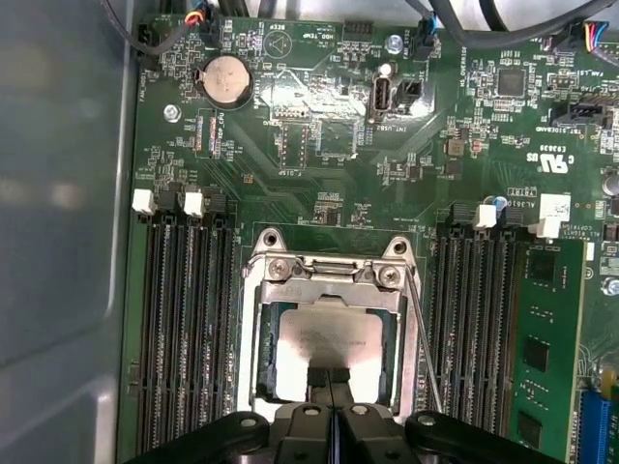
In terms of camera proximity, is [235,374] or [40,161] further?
[235,374]

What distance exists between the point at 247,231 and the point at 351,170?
52 mm

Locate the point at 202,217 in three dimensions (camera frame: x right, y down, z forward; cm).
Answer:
(-4.3, -0.8, 15.7)

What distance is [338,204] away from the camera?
0.545 feet

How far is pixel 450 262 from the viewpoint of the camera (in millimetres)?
163

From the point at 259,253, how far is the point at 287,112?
0.06 meters

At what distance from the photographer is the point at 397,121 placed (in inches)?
6.53

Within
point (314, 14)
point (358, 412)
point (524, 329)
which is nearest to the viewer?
point (358, 412)

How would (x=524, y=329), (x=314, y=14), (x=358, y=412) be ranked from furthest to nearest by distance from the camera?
1. (x=314, y=14)
2. (x=524, y=329)
3. (x=358, y=412)

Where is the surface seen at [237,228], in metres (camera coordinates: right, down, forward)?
(-0.030, -0.003, 0.167)

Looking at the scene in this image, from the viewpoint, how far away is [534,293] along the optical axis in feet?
0.49

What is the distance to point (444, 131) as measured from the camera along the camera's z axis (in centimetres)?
16.5

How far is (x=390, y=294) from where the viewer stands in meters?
0.16

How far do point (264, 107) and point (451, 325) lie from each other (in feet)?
0.41

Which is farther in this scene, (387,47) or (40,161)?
(387,47)

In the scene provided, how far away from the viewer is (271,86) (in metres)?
0.17

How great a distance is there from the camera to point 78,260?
0.14 meters

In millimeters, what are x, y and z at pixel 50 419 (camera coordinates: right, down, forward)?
(-88, 63, 130)

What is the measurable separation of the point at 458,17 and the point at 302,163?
0.338 ft

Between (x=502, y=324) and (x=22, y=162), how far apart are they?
0.602 ft

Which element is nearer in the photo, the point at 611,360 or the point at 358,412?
the point at 358,412

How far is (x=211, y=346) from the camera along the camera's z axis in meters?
0.17

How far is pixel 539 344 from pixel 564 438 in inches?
1.26
